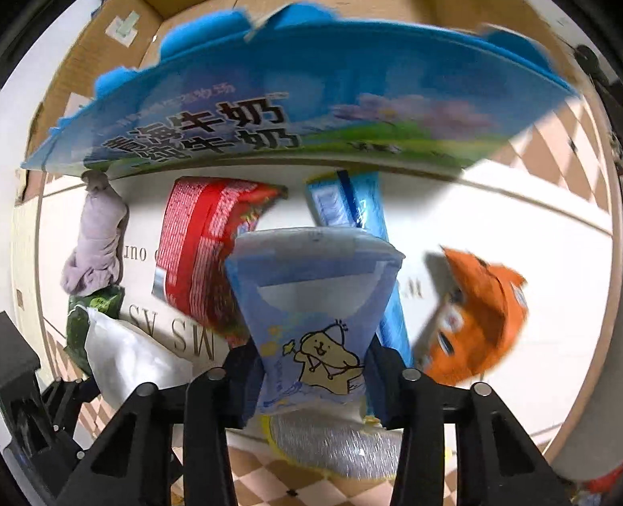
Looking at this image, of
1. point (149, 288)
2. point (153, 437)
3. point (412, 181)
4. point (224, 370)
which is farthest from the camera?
point (149, 288)

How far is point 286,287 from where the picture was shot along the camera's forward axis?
7.9 centimetres

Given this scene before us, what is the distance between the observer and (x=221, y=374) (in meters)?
0.074

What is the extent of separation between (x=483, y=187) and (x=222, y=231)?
154 mm

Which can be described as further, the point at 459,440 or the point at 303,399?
the point at 303,399

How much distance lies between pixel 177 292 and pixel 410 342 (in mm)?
143

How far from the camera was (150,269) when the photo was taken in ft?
0.486

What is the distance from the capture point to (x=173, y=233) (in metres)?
0.138

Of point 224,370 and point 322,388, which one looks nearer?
point 224,370

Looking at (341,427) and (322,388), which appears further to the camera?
(341,427)

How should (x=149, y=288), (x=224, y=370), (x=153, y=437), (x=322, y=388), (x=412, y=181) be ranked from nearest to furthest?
1. (x=153, y=437)
2. (x=224, y=370)
3. (x=322, y=388)
4. (x=412, y=181)
5. (x=149, y=288)

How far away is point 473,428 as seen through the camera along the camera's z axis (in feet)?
0.157

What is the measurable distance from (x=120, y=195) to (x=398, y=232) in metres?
0.206

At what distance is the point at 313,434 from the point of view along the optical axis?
13.1 cm

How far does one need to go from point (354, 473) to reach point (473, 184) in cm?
21.3

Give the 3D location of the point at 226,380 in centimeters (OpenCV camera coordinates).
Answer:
(-2.9, 4.2, 7.2)

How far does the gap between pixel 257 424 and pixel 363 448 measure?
75mm

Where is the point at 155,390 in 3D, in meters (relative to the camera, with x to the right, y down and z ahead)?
(-0.054, 0.047, 0.063)

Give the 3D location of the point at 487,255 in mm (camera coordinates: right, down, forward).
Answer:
(101, 0, 116)

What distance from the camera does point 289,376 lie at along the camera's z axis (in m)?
0.095

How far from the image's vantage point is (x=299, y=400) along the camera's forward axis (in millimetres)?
101

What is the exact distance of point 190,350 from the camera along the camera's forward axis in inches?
5.65

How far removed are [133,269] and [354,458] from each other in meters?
0.213
